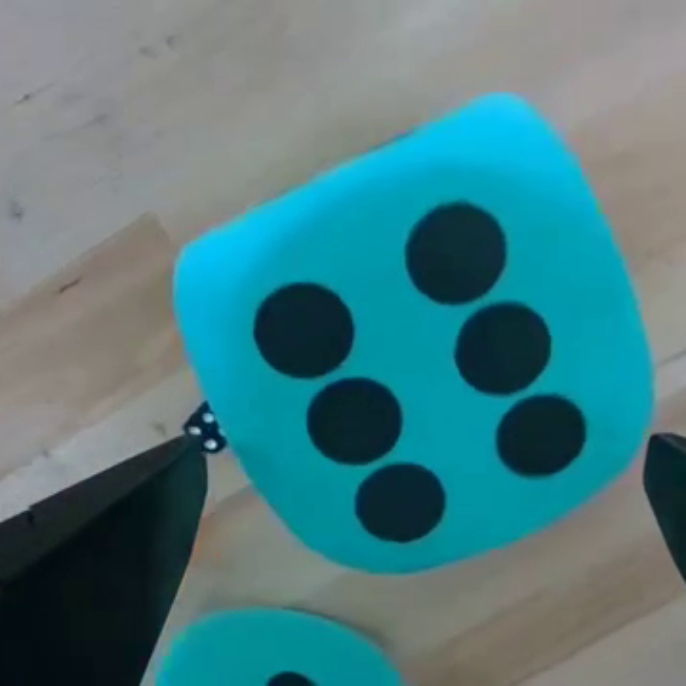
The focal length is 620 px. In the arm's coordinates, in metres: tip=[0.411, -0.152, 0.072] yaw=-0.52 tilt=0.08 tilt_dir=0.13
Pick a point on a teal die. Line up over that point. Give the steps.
Teal die: at (408, 311)
Going straight down, the gripper lands at: (426, 443)
Error right in the picture: about -0.003 m
Error up in the picture: about 0.026 m
Picture right, in the arm's axes = (cos(yaw), sin(yaw)) = (cos(-0.52), sin(-0.52)) = (0.868, -0.497)
Picture up, in the arm's axes = (-sin(yaw), cos(yaw)) = (0.497, 0.868)
Move = error right * picture right + error up * picture up = -0.003 * (0.868, -0.497) + 0.026 * (0.497, 0.868) = (0.010, 0.024) m
Target = tip + move = (0.411, -0.152) + (0.010, 0.024) = (0.421, -0.128) m
Length of the move = sqrt(0.010^2 + 0.024^2) = 0.026 m
Lined up already (within 0.02 m)? 0.026 >= 0.02, so no
